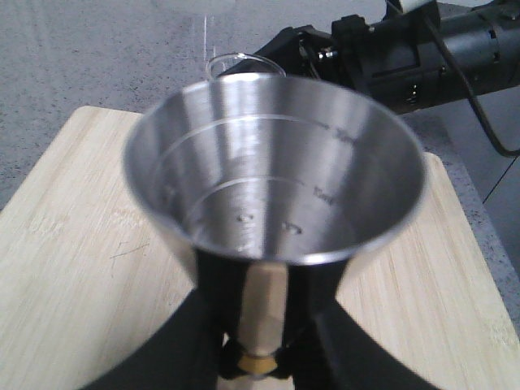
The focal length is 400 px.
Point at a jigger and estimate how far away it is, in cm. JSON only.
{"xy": [273, 180], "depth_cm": 10.2}
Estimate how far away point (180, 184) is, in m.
0.089
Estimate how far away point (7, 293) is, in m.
0.187
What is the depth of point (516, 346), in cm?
20.6
